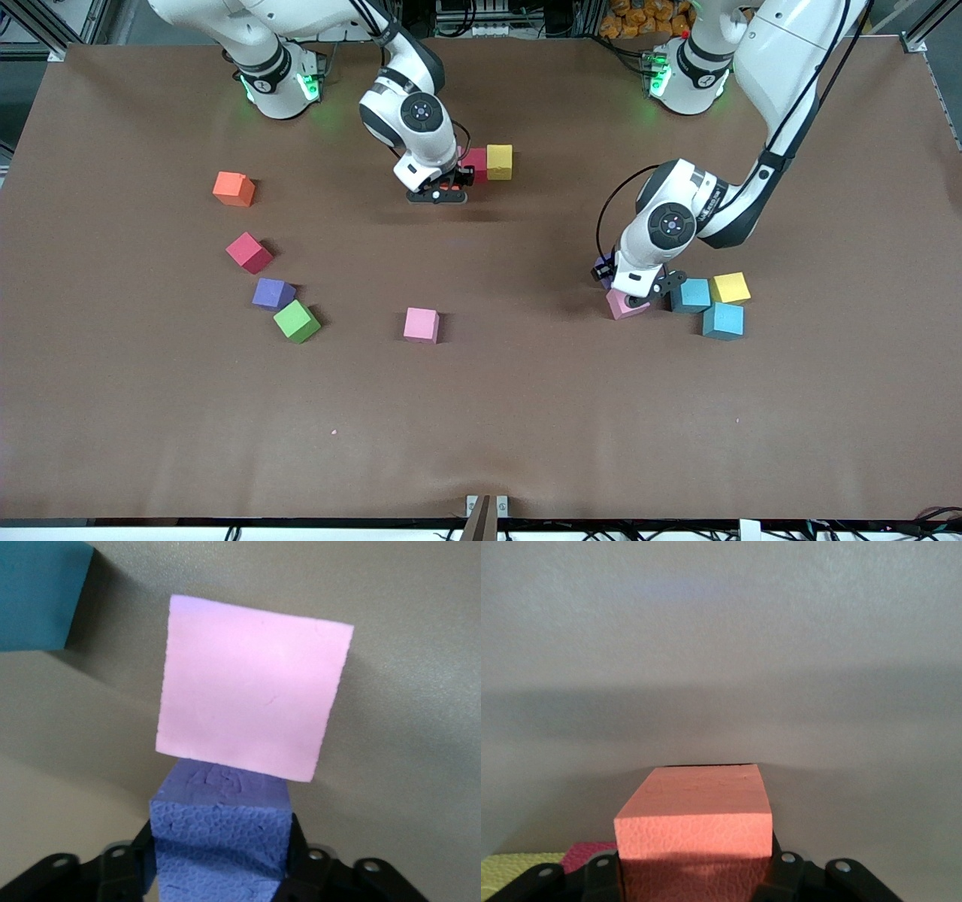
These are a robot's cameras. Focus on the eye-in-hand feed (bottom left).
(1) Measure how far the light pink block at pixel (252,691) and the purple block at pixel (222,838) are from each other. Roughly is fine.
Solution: Estimated: 6 centimeters.
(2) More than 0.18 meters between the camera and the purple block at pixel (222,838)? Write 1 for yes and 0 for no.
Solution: 0
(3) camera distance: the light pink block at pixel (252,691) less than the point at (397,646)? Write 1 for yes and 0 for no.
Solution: 1
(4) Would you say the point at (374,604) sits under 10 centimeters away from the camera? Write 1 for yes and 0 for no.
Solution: 0
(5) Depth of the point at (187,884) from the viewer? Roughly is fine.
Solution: 13 centimeters, roughly.
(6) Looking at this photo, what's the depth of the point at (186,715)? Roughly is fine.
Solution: Looks like 11 centimeters.
